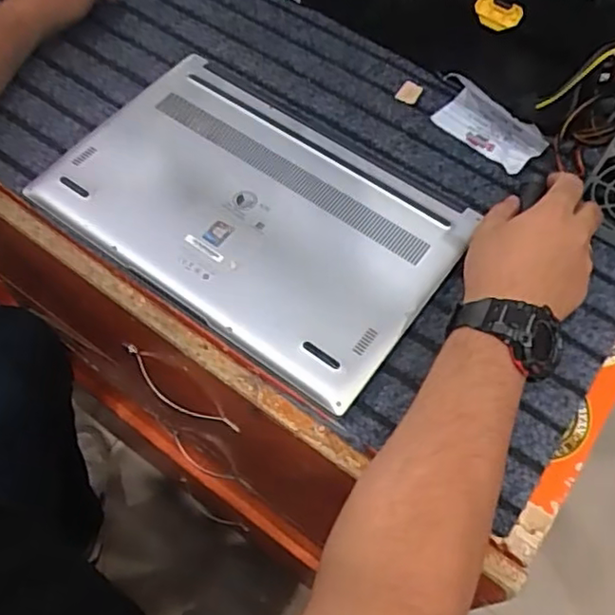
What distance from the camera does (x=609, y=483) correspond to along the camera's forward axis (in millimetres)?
1264

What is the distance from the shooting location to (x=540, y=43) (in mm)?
532

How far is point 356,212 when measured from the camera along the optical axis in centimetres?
51.9

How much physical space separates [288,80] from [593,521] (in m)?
1.038

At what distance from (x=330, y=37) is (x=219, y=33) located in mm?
114

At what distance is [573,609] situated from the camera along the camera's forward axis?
44.20 inches

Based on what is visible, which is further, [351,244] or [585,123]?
[585,123]

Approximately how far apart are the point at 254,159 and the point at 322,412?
8.96 inches

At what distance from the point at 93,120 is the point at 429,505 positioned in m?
0.444

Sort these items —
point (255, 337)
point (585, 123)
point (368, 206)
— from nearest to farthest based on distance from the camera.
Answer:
point (255, 337)
point (368, 206)
point (585, 123)

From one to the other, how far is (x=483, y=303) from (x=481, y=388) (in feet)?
0.215

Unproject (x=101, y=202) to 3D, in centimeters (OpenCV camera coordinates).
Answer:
(-16.7, -8.5, 51.2)

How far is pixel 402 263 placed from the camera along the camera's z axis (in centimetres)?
49.4

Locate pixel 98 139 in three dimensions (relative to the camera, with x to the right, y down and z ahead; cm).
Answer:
(-18.0, -14.5, 54.2)

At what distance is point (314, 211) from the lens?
519mm

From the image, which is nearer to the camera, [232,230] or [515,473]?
[515,473]

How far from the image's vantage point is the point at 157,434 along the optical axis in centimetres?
86.1

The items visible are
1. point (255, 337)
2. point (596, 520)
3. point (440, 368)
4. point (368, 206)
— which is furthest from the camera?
point (596, 520)

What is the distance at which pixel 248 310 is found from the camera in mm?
468

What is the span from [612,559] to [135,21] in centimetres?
119.6

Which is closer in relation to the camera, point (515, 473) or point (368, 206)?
point (515, 473)

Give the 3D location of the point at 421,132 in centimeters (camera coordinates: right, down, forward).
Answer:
(10.7, -16.3, 58.9)

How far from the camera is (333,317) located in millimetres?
461
